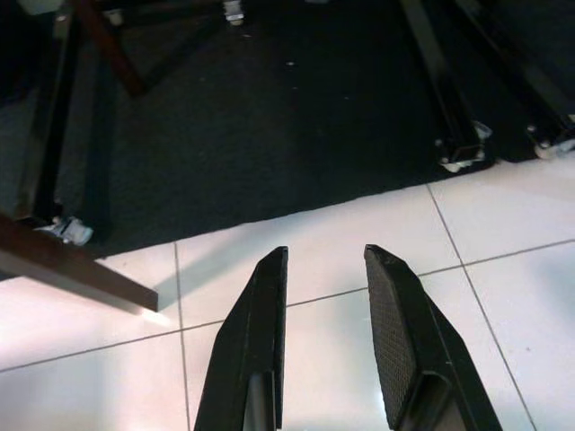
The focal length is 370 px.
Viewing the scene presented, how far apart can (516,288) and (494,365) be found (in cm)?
13.8

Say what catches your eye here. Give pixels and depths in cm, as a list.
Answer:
- dark rug (270, 135): 81.7 cm

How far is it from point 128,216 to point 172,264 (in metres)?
0.16

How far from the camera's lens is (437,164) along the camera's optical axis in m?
0.73

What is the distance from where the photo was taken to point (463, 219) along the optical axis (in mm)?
686

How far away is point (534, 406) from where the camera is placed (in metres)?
0.55

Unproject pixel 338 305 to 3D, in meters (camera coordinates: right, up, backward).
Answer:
(0.091, -0.167, -0.645)

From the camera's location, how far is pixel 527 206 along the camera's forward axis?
2.232ft

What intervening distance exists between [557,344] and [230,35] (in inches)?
38.77

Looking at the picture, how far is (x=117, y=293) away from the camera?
0.58 metres

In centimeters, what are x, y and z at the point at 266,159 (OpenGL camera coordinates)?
(-4.5, 11.5, -79.1)

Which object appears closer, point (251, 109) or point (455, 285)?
point (455, 285)

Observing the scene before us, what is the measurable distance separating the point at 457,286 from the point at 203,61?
0.80 metres

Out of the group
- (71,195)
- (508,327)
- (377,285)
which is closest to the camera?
(377,285)

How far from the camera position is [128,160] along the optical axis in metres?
0.84

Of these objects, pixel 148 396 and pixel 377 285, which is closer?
pixel 377 285

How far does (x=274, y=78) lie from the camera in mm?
883

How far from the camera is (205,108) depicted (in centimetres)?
87.5
